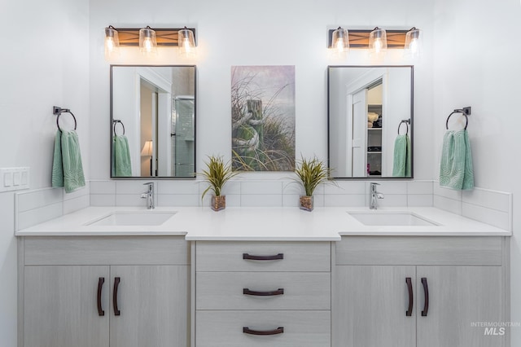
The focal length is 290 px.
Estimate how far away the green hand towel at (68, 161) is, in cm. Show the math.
Edges: (69, 130), (69, 192)
Physical size: about 35.5 cm
Size in pixels = 192 - 130 = 62 px
Distance from the camera = focal length * physical size / size in pixels = 290 * 35.5 / 62 = 166.0 cm
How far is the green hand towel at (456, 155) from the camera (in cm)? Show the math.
Edges: (457, 130), (457, 190)
Physical size: about 33.8 cm
Size in pixels = 190 - 130 = 60 px
Distance from the camera = focal length * physical size / size in pixels = 290 * 33.8 / 60 = 163.4 cm
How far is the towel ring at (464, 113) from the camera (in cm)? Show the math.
Edges: (446, 118), (468, 118)
Physical size: about 13.0 cm
Size in pixels = 468 - 446 = 22 px
Distance from the camera = focal length * physical size / size in pixels = 290 * 13.0 / 22 = 171.4 cm
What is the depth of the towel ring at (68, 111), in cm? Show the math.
Edges: (59, 107), (60, 131)
Physical size: about 14.1 cm
Size in pixels = sqrt((60 - 59)^2 + (131 - 107)^2) = 24 px
Distance from the camera = focal length * physical size / size in pixels = 290 * 14.1 / 24 = 170.4 cm
